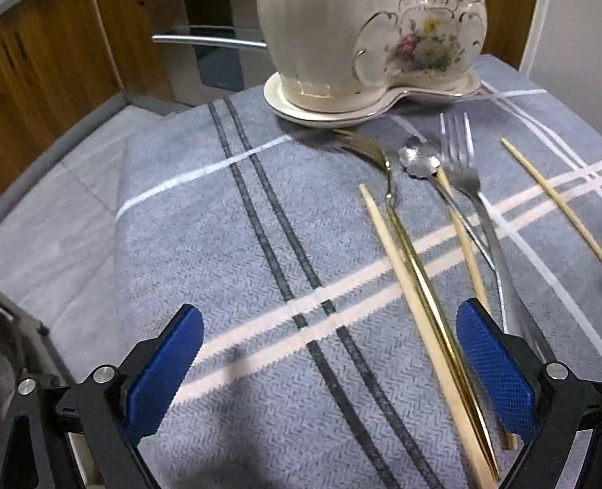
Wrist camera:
1. In this picture, how far from the camera is the spot at pixel (100, 75), in cm?
107.4 centimetres
2. does the spot at pixel (414, 274) sit further than 12 centimetres away from the lens
Yes or no?
yes
3. Along the viewing direction, how far away is the spot at pixel (304, 290), in cm?
15.3 centimetres
